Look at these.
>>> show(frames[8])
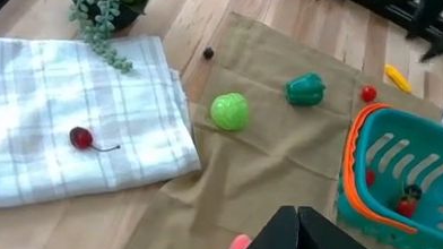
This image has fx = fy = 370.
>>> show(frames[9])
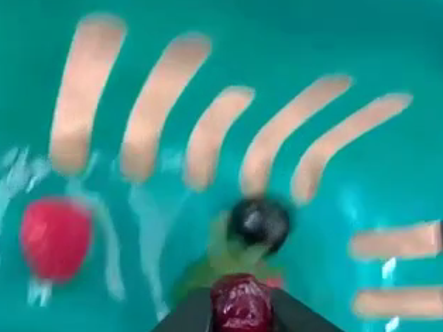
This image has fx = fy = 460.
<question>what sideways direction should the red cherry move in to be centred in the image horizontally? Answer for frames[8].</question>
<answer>Left</answer>
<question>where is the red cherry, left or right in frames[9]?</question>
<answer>Left</answer>
